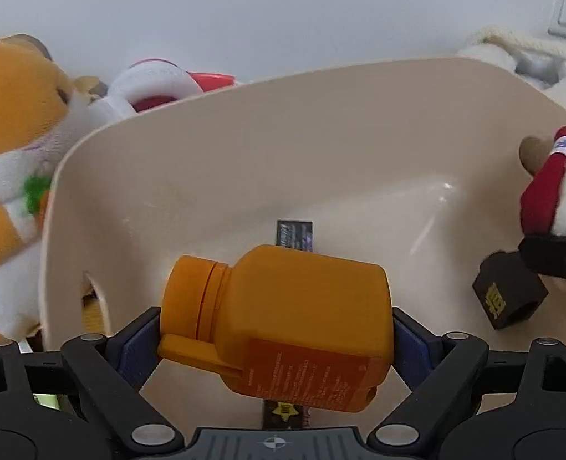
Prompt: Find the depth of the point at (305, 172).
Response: 27.2 cm.

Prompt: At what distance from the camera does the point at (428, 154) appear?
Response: 30.0 cm.

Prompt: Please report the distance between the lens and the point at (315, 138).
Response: 25.6 cm.

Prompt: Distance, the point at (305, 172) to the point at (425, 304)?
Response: 11.9 cm.

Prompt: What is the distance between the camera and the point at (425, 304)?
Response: 26.2 cm.

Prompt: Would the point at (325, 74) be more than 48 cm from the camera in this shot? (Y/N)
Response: N.

